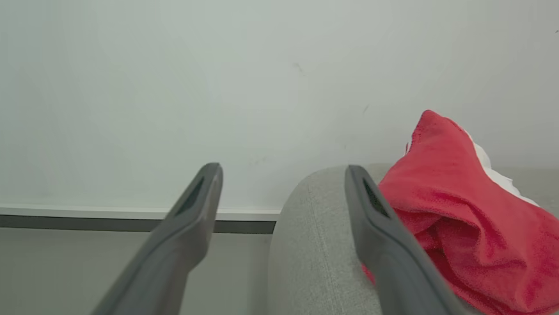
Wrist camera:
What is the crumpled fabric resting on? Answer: A grey padded seat
Measure the straight-line distance from the spot at (170,234) to the garment seen at (474,244). (Unit: cm) Answer in a sentence. Answer: My estimate is 21.7 cm.
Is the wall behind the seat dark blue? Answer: No, the wall is a pale, whitish color.
How far is the garment seen at (474,244) from where the picture was taken (cm)? Answer in a sentence. Answer: It's 21.5 cm away.
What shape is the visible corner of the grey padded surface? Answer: Rounded
camera to the seat seen at (314,283) distance pls
(Unit: cm) Answer in a sentence. Answer: I'd estimate 30.6 cm.
What is the Euclidean distance between the seat seen at (314,283) and the spot at (109,200) (cm)? Tell me briefly. Answer: Just about 60.5 cm.
